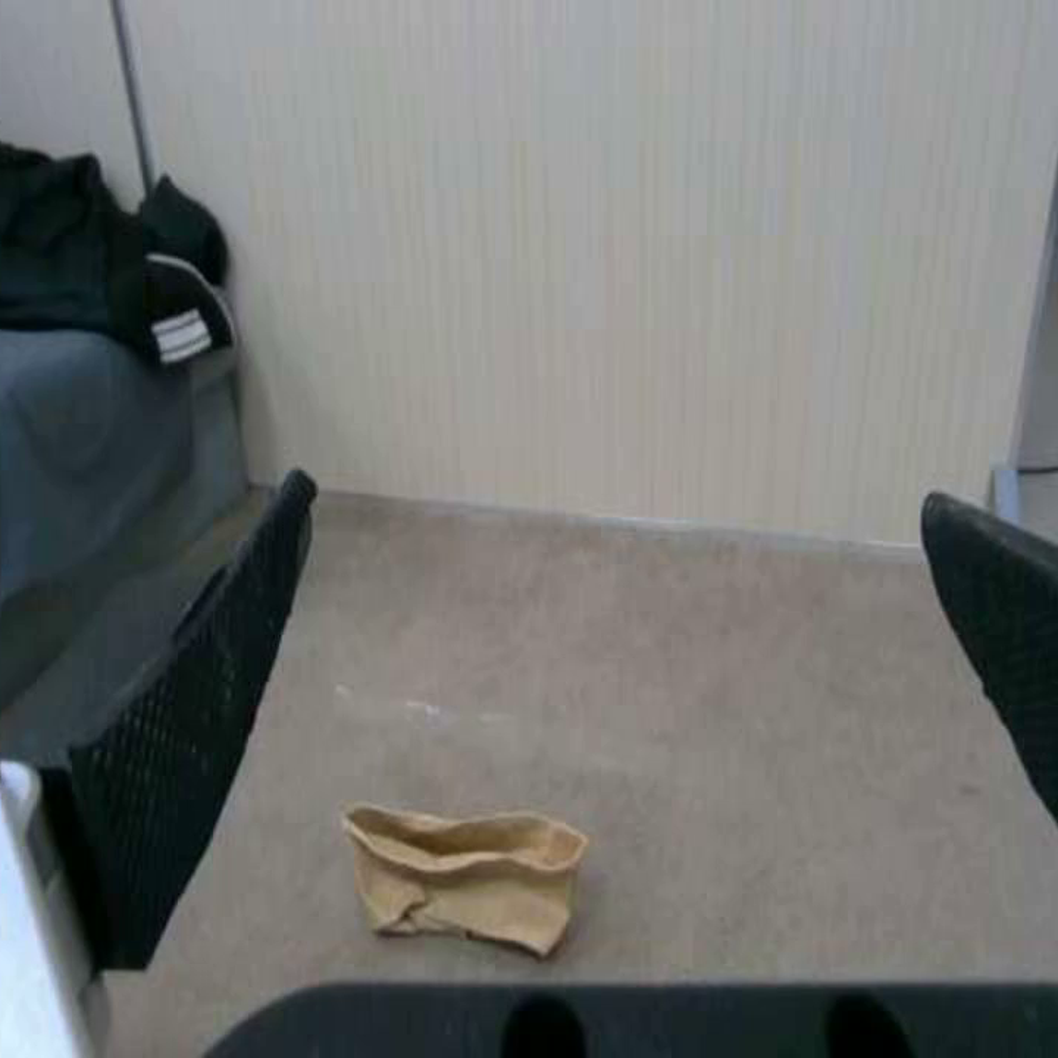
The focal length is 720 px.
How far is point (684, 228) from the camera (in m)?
1.001
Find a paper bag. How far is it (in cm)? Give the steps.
Position in the image: (466, 879)
Endpoints: (355, 860), (574, 891)
Span in the image = √((574 − 355)² + (891 − 860)²) = 221 px
Actual span ≈ 18.7 cm
Depth = focal length × actual span ÷ span in the image = 720 × 18.7 ÷ 221 = 60.9 cm
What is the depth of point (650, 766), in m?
0.744
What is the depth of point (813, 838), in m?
0.667
